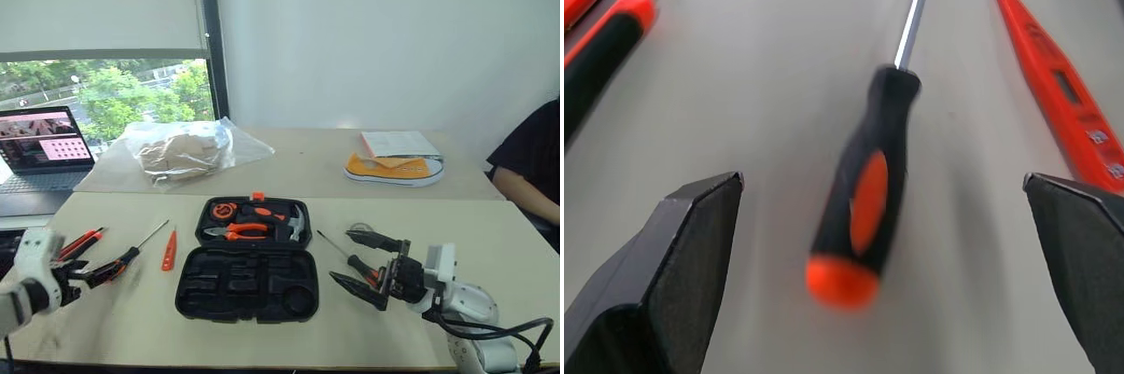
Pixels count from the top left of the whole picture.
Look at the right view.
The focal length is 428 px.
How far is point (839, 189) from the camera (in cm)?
11.5
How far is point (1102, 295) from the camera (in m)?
0.072
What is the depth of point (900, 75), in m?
0.134
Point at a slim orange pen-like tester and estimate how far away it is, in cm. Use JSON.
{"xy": [1056, 83], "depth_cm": 15.4}
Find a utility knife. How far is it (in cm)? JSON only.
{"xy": [566, 71], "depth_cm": 12.0}
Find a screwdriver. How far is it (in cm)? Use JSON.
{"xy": [873, 180], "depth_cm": 11.5}
